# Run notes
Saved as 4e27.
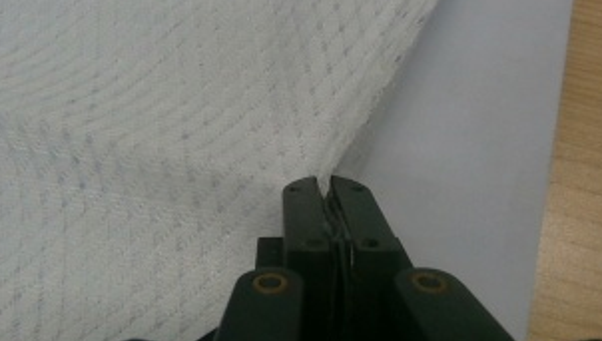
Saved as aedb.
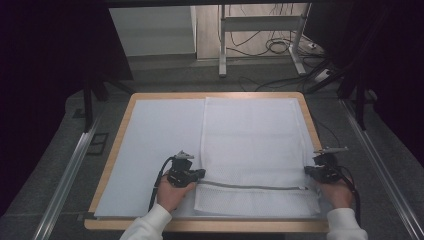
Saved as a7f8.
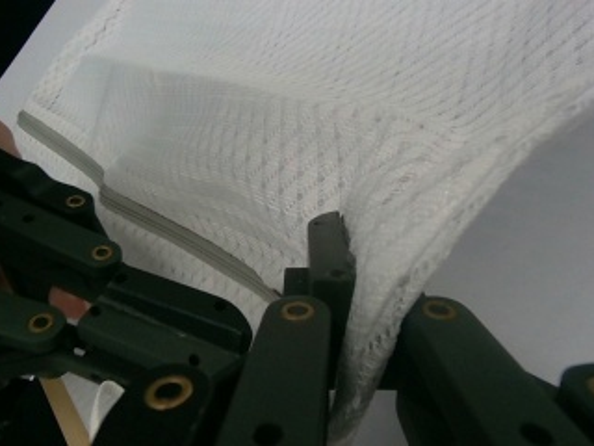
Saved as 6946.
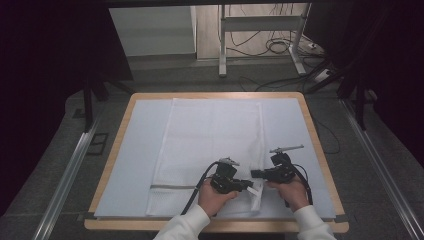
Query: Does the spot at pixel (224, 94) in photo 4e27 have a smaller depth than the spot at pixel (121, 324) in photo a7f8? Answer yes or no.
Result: No
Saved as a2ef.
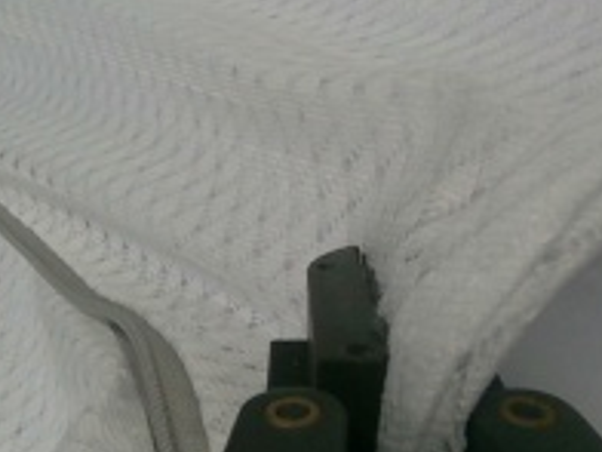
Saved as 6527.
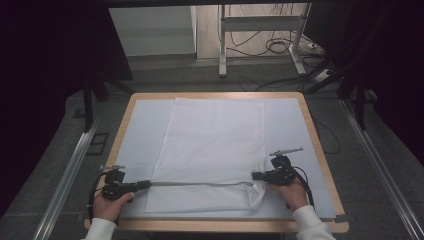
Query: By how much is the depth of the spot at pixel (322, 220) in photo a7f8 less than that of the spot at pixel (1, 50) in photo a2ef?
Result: 13 cm
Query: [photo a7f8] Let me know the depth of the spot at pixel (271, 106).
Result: 16 cm
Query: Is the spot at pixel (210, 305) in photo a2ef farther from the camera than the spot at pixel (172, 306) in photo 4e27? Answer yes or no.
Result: Yes
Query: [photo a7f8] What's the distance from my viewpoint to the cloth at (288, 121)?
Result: 16 cm
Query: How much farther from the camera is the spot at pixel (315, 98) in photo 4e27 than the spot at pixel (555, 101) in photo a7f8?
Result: 3 cm
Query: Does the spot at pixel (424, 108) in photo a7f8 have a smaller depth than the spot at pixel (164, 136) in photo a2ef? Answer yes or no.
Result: Yes
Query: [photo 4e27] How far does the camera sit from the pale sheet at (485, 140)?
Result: 14 cm
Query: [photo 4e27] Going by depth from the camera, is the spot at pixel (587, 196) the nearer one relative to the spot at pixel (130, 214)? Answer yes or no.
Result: No
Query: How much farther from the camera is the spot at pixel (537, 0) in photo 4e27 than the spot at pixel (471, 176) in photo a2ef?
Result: 5 cm
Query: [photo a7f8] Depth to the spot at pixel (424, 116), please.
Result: 12 cm
